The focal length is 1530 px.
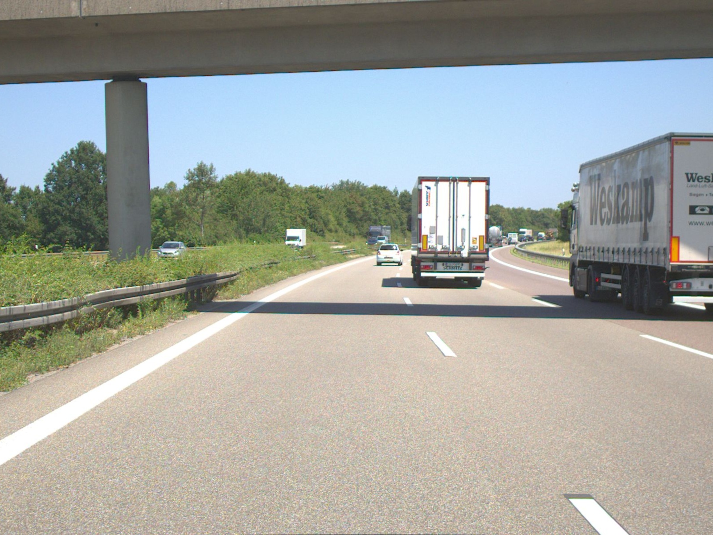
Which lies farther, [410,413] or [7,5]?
[7,5]

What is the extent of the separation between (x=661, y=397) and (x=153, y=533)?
8.74 metres

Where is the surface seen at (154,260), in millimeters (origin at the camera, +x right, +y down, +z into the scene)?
(-4111, -151, 31121)

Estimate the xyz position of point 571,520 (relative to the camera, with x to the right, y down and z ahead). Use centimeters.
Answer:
(120, 139, 849)

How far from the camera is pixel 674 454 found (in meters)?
11.2

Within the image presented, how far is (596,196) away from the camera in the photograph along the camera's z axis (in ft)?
148

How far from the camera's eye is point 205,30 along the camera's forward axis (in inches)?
1375

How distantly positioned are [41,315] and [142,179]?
16.1 meters

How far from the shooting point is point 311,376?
17625 millimetres

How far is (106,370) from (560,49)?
18.1 m

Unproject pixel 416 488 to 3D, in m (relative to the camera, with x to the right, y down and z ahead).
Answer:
(0.38, 1.38, 9.62)

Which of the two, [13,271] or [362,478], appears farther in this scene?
[13,271]

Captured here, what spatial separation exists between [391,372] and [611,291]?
25344 millimetres

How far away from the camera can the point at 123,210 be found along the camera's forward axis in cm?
3603

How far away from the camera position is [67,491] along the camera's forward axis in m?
9.30

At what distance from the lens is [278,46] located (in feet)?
114

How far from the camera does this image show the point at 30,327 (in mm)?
19842

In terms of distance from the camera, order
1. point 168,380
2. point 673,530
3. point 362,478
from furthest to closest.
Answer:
point 168,380
point 362,478
point 673,530

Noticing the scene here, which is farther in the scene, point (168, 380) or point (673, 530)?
point (168, 380)

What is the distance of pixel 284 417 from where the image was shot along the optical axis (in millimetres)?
13429

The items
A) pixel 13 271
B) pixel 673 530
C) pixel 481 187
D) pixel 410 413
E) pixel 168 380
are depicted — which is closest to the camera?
pixel 673 530

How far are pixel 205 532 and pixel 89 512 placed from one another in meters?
0.91

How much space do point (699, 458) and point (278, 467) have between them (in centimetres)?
311
